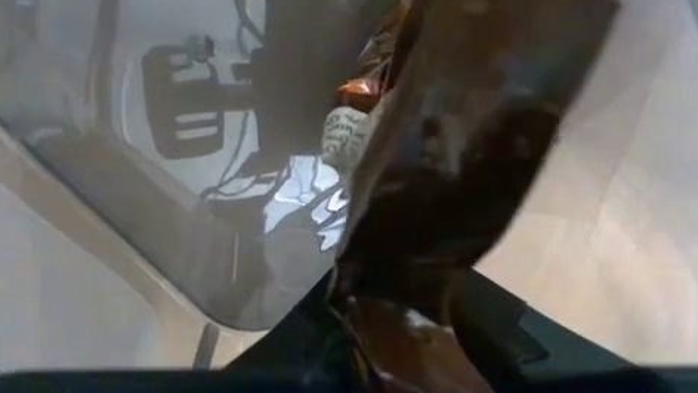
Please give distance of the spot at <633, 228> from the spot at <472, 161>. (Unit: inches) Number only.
5.3

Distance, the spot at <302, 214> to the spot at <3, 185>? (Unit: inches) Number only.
3.7

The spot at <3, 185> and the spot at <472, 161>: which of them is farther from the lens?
spot at <3, 185>

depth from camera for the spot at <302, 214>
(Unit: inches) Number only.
6.2

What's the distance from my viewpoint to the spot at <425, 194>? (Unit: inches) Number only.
2.7

